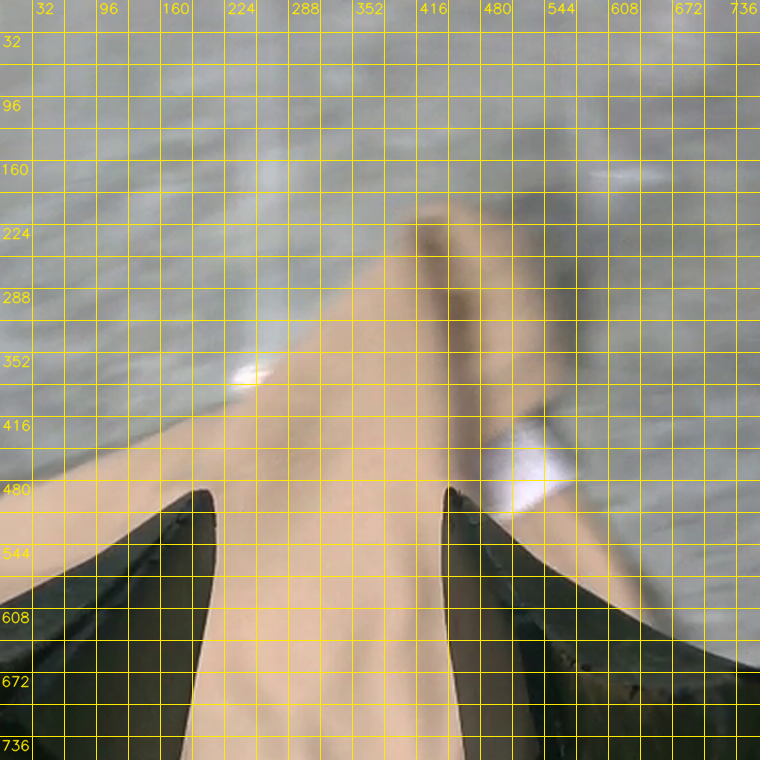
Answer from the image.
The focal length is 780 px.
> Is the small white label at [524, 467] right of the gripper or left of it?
Right
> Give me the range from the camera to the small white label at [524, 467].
25.1 centimeters
